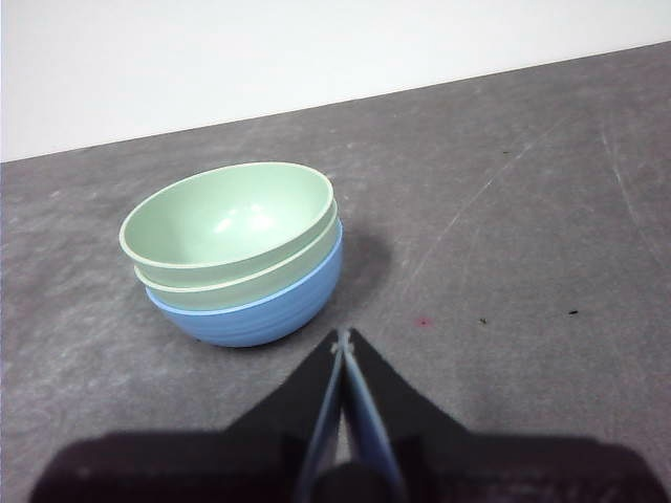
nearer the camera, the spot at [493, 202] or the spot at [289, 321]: The spot at [289, 321]
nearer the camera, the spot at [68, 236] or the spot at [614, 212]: The spot at [614, 212]
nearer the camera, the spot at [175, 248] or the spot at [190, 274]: The spot at [190, 274]
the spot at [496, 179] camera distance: 444 mm
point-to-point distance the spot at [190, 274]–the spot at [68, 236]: 363 mm
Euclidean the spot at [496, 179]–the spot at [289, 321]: 257 mm
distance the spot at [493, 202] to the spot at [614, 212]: 92 mm
